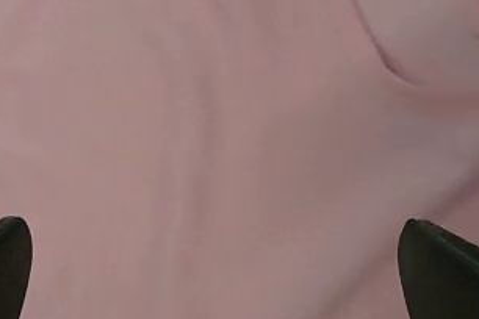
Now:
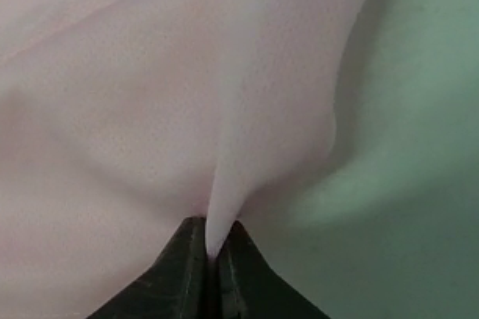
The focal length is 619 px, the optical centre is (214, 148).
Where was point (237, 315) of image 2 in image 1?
on the gripper
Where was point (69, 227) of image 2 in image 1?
out of view
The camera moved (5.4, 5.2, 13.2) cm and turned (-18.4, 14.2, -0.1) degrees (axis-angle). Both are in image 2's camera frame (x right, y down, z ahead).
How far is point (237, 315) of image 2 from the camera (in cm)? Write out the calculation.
Same point in image 1: it moves with the camera, so can't triangulate
Estimated depth ≈ 8.7 cm
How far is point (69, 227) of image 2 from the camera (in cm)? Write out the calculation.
Same point in image 1: out of view, so can't triangulate
Estimated depth ≈ 17.3 cm
